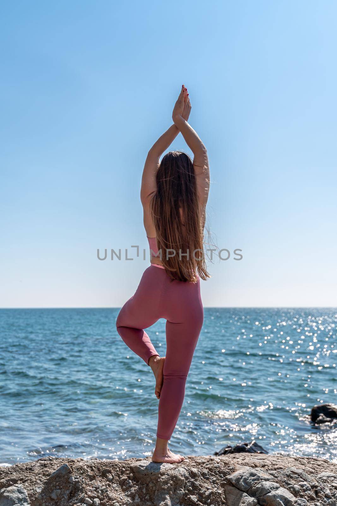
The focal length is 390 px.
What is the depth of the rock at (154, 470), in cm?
262.9
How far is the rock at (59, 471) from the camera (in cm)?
257.2
